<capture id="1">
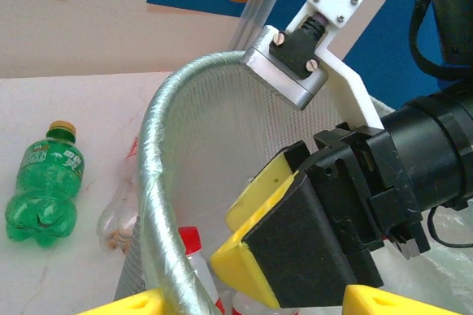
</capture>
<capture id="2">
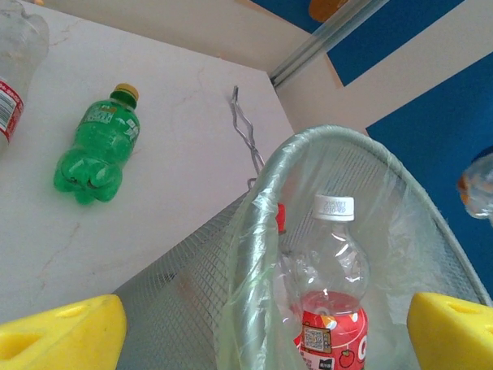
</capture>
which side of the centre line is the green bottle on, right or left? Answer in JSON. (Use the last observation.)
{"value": "left"}
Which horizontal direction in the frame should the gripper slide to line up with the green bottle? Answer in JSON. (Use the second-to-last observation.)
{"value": "left"}
